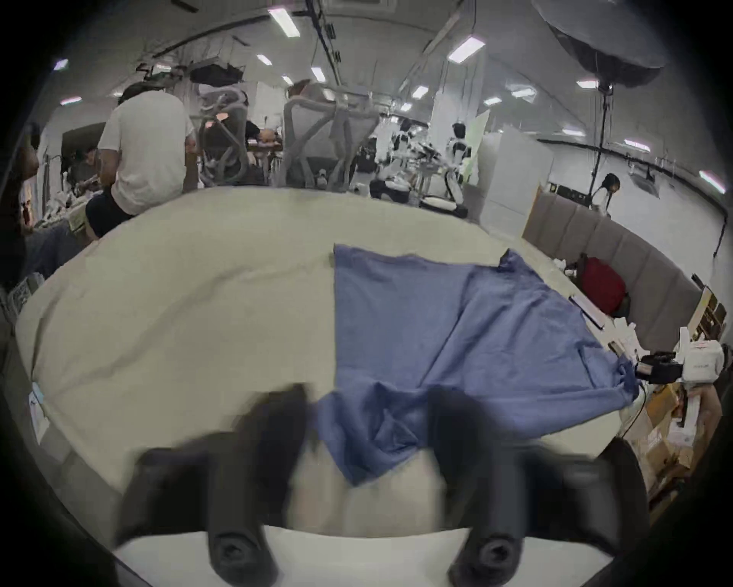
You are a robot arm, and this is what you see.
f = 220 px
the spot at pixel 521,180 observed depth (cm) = 242.4
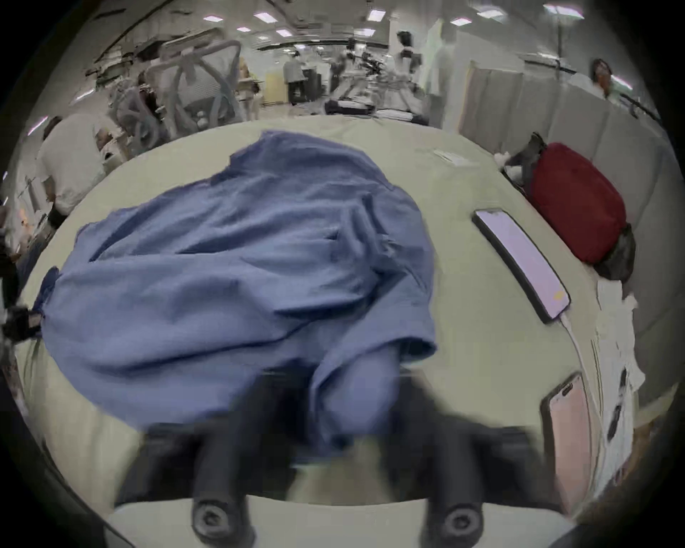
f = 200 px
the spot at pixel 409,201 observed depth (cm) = 19.7
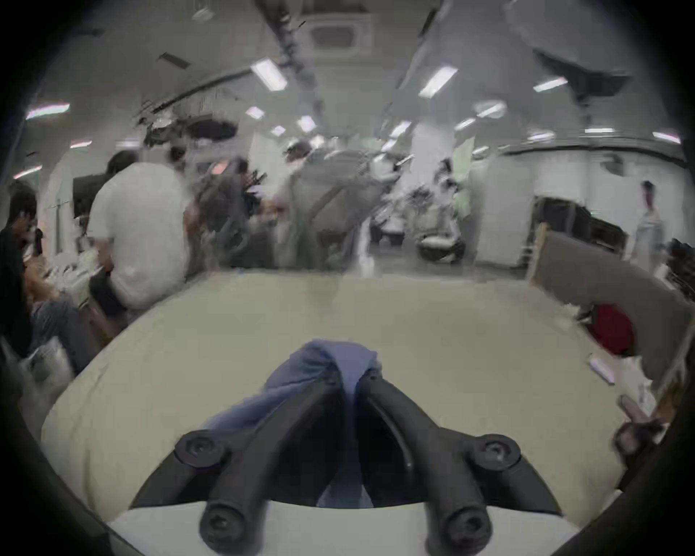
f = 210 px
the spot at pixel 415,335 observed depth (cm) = 59.3
